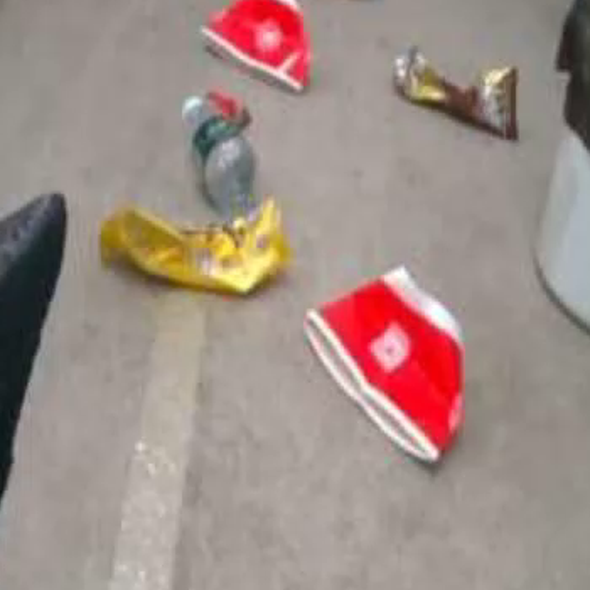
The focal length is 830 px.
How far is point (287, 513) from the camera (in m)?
0.605
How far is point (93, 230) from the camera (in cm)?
80.2
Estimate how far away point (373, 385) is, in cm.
69.6
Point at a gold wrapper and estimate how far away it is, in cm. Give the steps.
Position in the image: (238, 255)
Opposite edges: (103, 256), (287, 245)
Apparent span = sqrt((287 - 103)**2 + (256 - 245)**2) = 184 px
Real span ~ 17.4 cm
Distance = focal length * real span / apparent span = 830 * 17.4 / 184 = 78.5 cm
